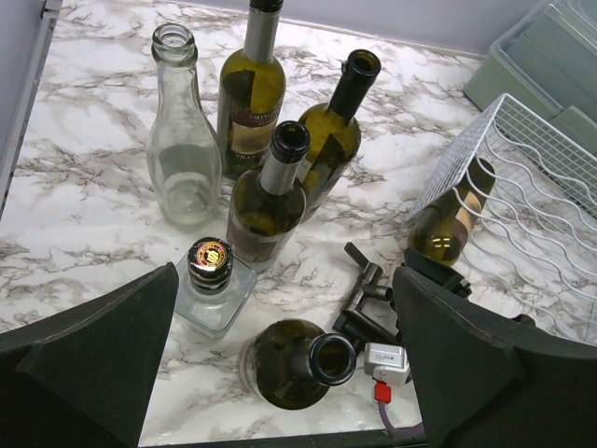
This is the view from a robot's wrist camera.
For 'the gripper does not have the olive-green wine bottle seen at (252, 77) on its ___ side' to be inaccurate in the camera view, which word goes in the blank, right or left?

left

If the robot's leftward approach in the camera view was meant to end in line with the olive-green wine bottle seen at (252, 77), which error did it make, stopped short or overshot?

stopped short

